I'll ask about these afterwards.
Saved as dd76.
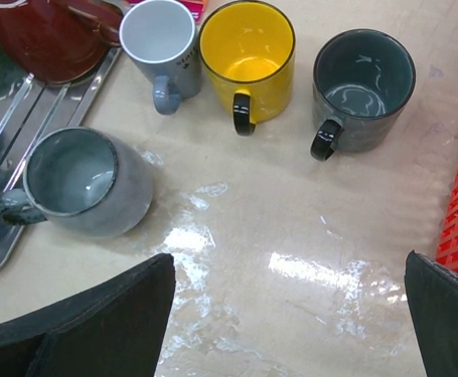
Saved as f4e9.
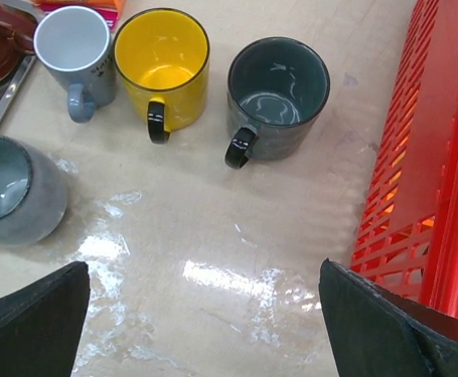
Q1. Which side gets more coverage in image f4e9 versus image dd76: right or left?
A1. right

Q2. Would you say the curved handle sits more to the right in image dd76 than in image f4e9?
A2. yes

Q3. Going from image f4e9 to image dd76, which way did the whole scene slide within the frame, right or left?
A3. right

